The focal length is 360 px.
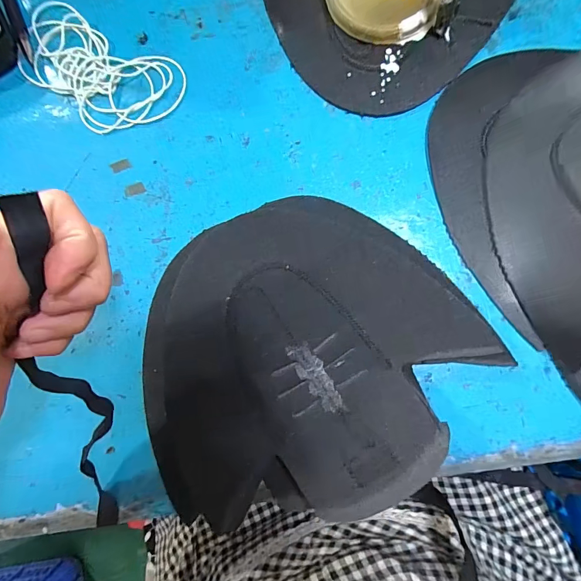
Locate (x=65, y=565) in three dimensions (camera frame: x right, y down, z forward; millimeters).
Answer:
(-559, 682, 863)

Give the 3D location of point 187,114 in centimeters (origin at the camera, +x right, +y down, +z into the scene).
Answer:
(-7.6, -12.9, 26.7)

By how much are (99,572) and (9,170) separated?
1101 millimetres

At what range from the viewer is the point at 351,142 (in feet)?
0.875

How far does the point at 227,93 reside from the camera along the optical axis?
0.270 meters

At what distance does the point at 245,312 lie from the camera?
0.784 feet

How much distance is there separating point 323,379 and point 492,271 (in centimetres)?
14.0

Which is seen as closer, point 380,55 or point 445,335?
point 445,335

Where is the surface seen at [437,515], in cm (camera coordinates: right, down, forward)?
(12.4, 19.2, 31.2)

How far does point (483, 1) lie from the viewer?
274mm

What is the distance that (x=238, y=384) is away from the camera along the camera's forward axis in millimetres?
232

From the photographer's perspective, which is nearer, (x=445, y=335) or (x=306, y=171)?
(x=445, y=335)

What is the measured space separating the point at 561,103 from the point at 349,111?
0.136 meters

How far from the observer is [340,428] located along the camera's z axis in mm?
225

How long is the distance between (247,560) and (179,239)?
27.2cm

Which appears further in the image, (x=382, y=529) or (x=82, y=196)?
(x=382, y=529)

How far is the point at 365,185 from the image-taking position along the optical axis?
10.45 inches

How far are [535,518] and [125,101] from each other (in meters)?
0.487

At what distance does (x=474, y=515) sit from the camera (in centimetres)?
32.6

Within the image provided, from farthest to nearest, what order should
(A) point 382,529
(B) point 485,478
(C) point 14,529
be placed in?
1. (B) point 485,478
2. (A) point 382,529
3. (C) point 14,529

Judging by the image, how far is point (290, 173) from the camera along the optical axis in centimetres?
26.5

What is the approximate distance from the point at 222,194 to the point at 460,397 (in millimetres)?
217

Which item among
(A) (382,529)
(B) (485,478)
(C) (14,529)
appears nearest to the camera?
(C) (14,529)
